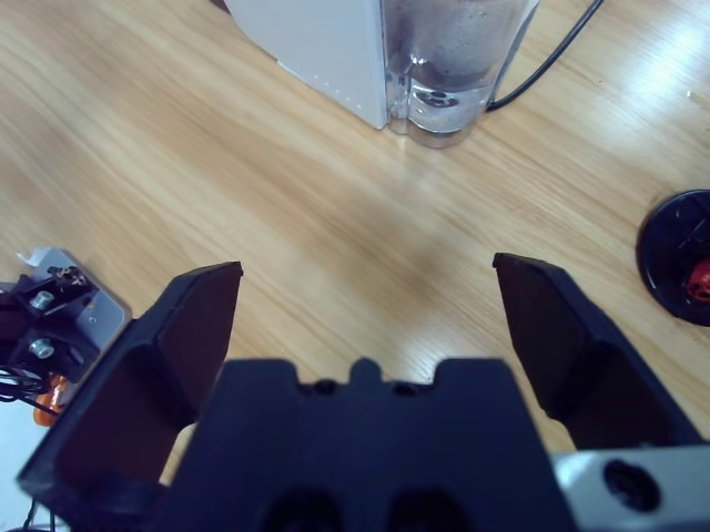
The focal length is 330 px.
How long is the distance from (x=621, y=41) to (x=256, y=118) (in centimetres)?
34.0

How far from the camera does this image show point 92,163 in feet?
1.07

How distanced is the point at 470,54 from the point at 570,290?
0.547 feet

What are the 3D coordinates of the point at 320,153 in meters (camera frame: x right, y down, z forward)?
(-0.041, -0.118, 0.303)

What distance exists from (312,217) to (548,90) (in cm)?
23.7

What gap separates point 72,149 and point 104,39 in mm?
127

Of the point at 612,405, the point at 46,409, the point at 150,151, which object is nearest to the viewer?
the point at 612,405

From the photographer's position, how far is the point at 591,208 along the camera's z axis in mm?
274

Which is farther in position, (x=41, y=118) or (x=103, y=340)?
(x=41, y=118)

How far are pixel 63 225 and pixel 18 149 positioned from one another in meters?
0.12

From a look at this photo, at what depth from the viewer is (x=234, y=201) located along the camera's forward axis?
30.7cm

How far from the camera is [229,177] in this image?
310mm

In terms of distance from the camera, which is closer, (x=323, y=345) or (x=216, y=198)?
(x=323, y=345)

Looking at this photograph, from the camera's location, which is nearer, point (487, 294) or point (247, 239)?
point (487, 294)

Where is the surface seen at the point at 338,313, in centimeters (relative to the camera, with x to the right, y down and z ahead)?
(-2.2, 2.7, 28.6)

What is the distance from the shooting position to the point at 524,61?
29.3 centimetres

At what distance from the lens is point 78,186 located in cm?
32.5

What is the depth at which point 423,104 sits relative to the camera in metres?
0.24

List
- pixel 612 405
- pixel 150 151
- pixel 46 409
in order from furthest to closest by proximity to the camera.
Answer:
pixel 150 151, pixel 46 409, pixel 612 405

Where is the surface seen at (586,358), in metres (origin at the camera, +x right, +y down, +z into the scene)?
(0.050, 0.017, 0.074)

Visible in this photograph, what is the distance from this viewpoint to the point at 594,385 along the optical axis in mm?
76

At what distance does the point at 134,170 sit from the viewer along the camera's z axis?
321 millimetres

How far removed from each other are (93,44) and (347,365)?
43.4 centimetres
